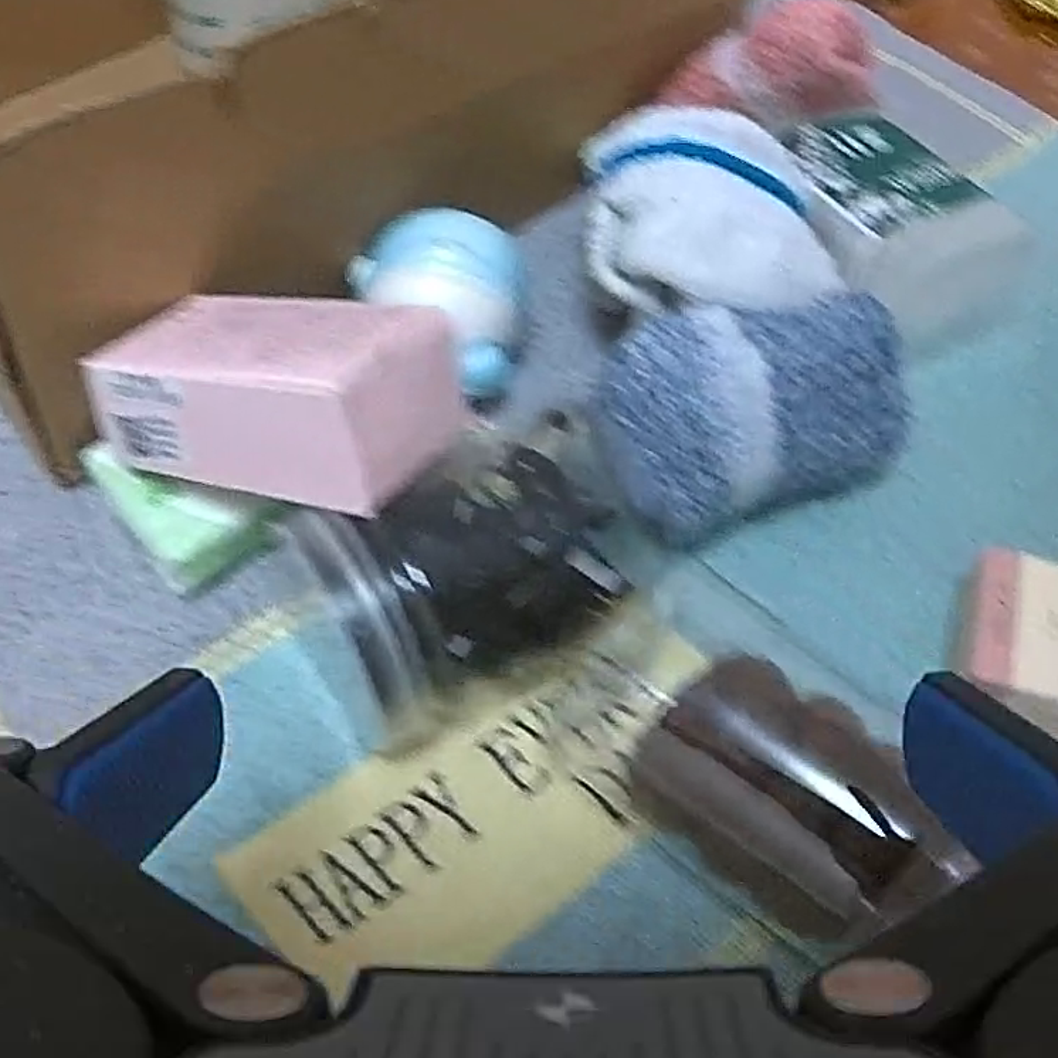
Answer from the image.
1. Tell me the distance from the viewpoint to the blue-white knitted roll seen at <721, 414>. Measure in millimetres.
239
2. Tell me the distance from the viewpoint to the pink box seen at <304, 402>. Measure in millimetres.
196
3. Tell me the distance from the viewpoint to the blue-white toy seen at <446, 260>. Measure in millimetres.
274
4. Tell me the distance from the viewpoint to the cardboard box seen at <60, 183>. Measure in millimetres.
205
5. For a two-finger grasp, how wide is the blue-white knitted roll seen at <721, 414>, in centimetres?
5.2
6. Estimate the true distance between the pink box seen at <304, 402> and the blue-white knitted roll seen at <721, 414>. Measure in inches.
3.7
